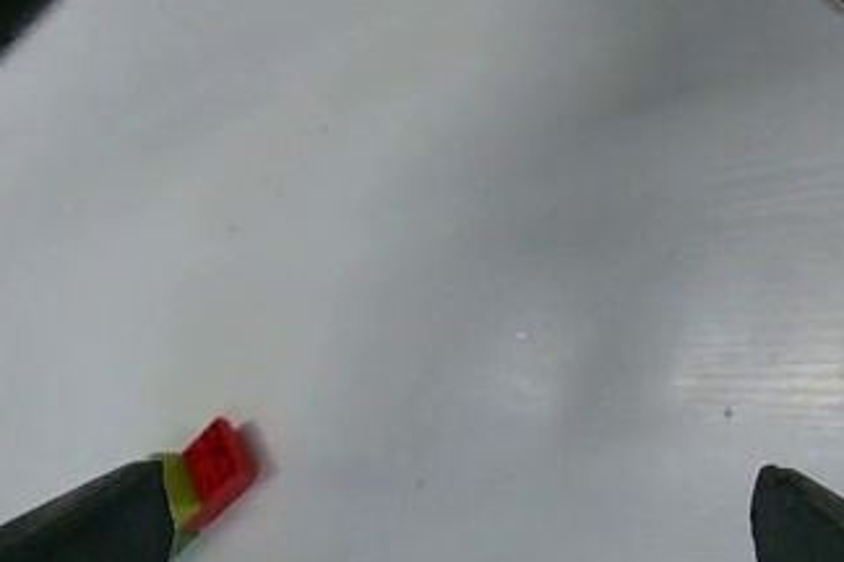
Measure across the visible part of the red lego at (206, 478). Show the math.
True size ≈ 3.4 cm
Opposite edges: (183, 455), (231, 503)
Size in the image = √((231 - 183)² + (503 - 455)²) = 68 px
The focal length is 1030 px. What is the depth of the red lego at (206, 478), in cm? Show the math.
Depth = focal length · true size / size in the image = 1030 · 3.4 / 68 = 51.5 cm
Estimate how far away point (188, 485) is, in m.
0.505
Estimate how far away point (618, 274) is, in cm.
39.7
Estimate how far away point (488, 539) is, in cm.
42.6
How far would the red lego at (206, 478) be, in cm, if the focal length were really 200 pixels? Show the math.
Depth = focal length · true size / size in the image = 200 · 3.4 / 68 = 10.0 cm
